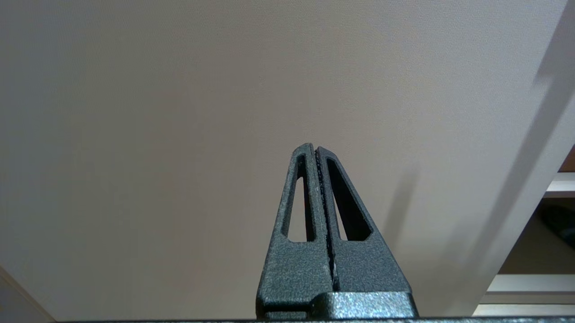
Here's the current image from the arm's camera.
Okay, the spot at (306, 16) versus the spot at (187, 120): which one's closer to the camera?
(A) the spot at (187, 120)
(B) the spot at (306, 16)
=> B
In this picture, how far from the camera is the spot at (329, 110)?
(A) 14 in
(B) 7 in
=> A
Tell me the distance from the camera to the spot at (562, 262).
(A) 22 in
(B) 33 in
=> B
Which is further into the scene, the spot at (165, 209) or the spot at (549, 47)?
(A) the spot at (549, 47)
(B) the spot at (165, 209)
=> B
